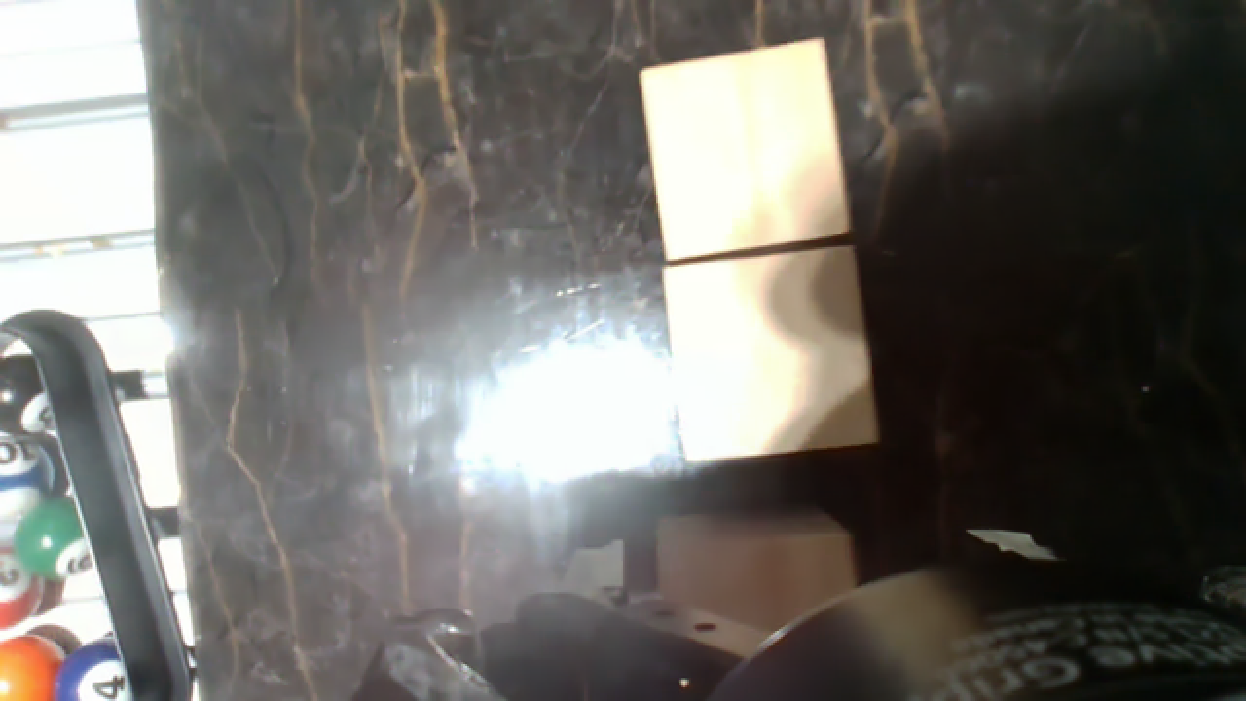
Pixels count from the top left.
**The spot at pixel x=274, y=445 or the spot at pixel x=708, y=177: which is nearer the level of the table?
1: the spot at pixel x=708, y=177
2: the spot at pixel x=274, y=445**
2

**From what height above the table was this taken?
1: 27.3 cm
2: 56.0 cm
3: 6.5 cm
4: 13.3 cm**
1

